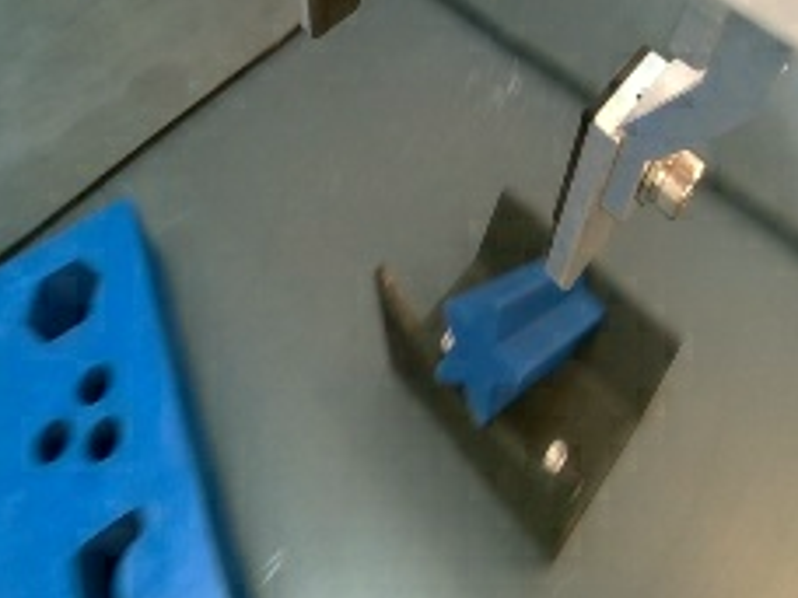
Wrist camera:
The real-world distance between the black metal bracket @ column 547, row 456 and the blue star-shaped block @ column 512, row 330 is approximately 73mm.
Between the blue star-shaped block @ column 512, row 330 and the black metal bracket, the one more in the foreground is the blue star-shaped block.
